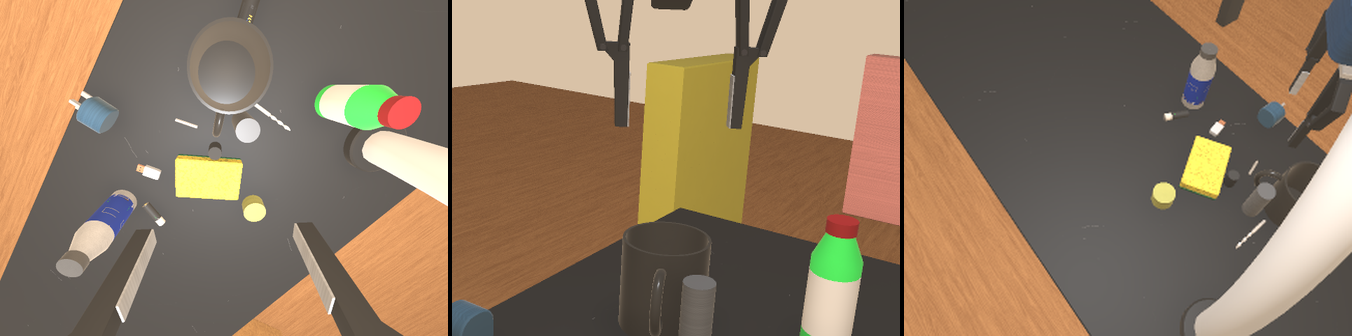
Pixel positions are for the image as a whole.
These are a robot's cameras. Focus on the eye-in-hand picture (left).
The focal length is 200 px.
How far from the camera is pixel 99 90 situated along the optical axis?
28.7 centimetres

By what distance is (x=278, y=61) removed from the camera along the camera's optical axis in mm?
278

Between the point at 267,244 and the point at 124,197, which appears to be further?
the point at 267,244

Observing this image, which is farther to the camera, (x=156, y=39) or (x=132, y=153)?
(x=132, y=153)

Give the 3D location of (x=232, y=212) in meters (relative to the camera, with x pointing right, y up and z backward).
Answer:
(0.017, -0.088, -0.379)

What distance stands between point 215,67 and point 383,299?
7.538 ft

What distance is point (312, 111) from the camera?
307 millimetres

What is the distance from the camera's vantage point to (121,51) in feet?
0.88

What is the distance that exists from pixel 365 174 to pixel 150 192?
1.281ft

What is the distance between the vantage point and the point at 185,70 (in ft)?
0.92

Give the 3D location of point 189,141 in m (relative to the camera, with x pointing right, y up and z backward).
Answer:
(-0.056, 0.044, -0.320)

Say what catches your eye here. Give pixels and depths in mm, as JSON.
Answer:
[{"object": "cap", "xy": [215, 150], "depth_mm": 296}, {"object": "cylinder", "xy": [246, 126], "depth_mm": 236}, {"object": "sponge", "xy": [207, 177], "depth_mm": 319}, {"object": "mug", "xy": [229, 67], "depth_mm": 276}, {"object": "bottle", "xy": [367, 106], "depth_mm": 204}]

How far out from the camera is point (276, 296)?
1.576 feet

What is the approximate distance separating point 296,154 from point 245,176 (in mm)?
95

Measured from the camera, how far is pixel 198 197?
0.33 meters

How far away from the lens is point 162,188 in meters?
0.35

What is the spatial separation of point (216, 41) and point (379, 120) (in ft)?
0.70
